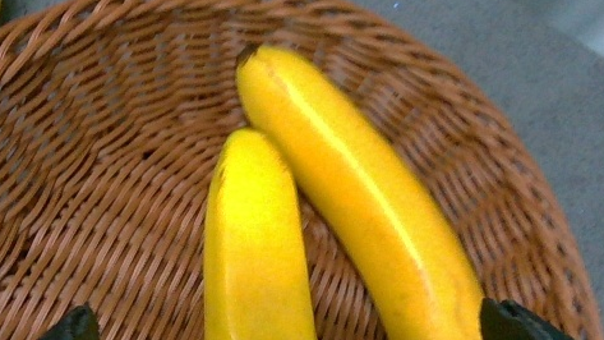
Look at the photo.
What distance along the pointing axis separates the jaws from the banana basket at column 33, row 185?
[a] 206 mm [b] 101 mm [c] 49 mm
[b]
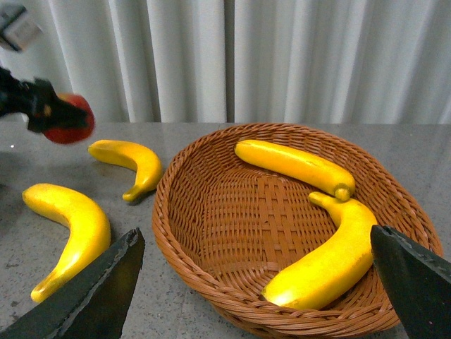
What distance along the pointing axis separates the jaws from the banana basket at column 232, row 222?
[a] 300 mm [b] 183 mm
[b]
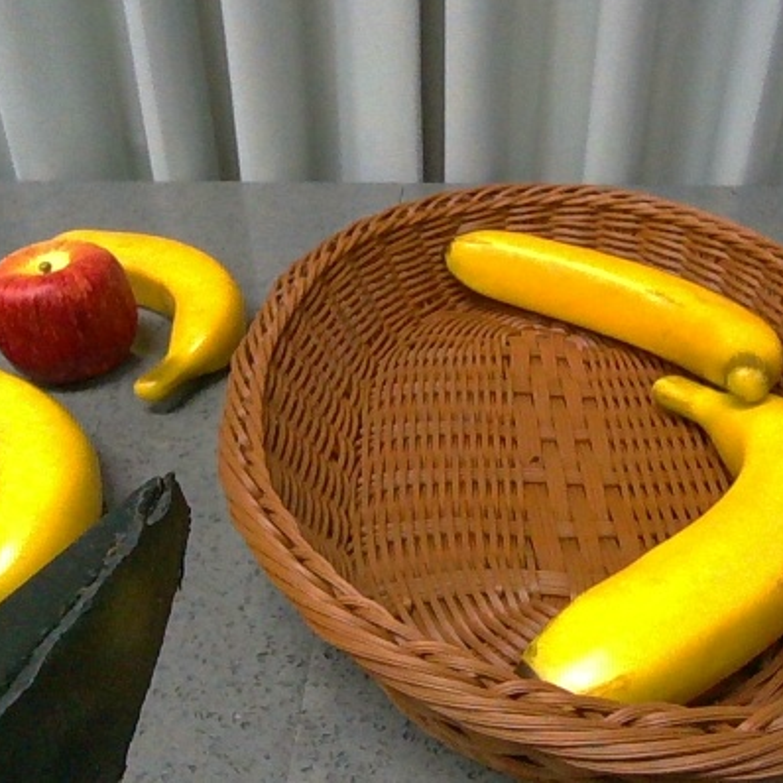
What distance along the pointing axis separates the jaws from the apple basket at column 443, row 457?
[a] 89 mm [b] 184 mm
[b]
